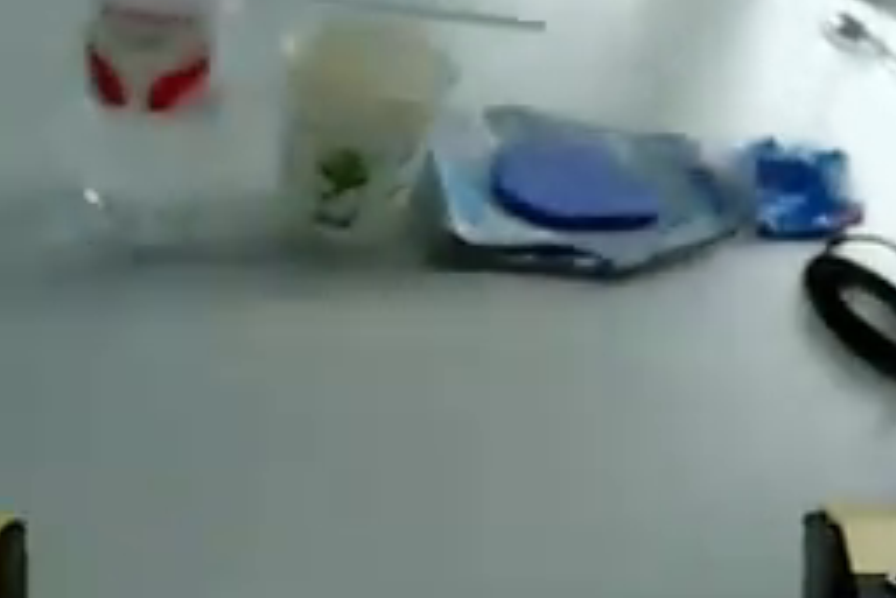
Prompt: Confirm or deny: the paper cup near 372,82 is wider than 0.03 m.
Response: Yep.

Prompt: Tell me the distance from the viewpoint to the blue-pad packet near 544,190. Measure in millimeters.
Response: 381 mm.

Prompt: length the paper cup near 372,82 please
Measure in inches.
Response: That's around 3.8 in.

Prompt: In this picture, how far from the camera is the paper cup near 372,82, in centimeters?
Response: Around 30.0 cm.

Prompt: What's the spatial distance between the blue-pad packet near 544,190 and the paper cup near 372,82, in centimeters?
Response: 12.6 cm

